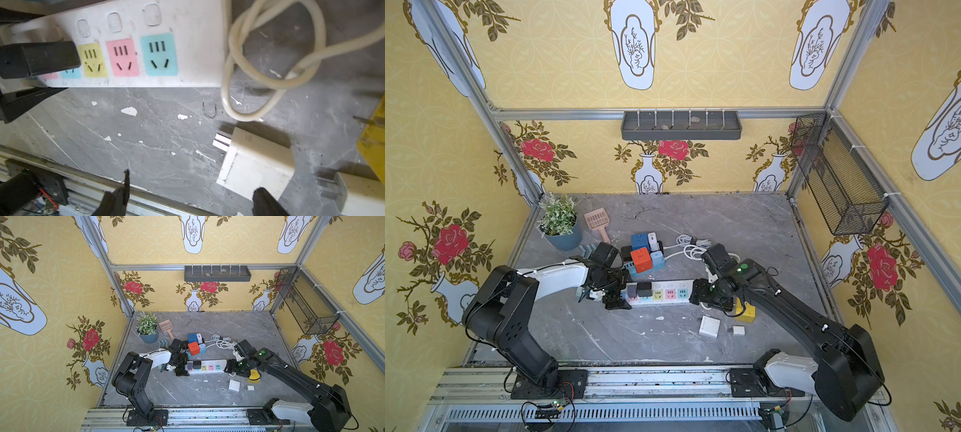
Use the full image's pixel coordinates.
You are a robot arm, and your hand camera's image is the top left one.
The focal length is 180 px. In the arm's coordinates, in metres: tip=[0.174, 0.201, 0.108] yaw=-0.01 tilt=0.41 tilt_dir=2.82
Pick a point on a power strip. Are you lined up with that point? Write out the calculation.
Power strip: pixel (197, 8)
Where the gripper would land: (224, 116)
Offset right in the picture ≈ -0.021 m
Offset up in the picture ≈ 0.094 m
Picture right, in the arm's axes = (cos(yaw), sin(yaw)) = (cos(-0.01), sin(-0.01)) = (1.000, -0.010)
Picture up, in the arm's axes = (-sin(yaw), cos(yaw)) = (0.010, 1.000)
Move = offset right × picture right + offset up × picture up = -0.021 × (1.000, -0.010) + 0.094 × (0.010, 1.000) = (-0.020, 0.094) m
New position = tip + move = (0.174, 0.201) + (-0.020, 0.094) = (0.154, 0.295) m
Length of the move = √((-0.020)² + 0.094²) = 0.096 m
Lined up (within 0.02 m)? 0.096 ≥ 0.02, so no
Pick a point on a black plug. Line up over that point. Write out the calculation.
Black plug: pixel (35, 59)
Where the gripper would land: (224, 116)
Offset right in the picture ≈ -0.159 m
Offset up in the picture ≈ 0.055 m
Picture right, in the arm's axes = (cos(yaw), sin(yaw)) = (cos(-0.01), sin(-0.01)) = (1.000, -0.010)
Picture up, in the arm's axes = (-sin(yaw), cos(yaw)) = (0.010, 1.000)
Move = offset right × picture right + offset up × picture up = -0.159 × (1.000, -0.010) + 0.055 × (0.010, 1.000) = (-0.158, 0.057) m
New position = tip + move = (0.174, 0.201) + (-0.158, 0.057) = (0.016, 0.258) m
Length of the move = √((-0.158)² + 0.057²) = 0.168 m
Already lined up (within 0.02 m)? 0.168 ≥ 0.02, so no
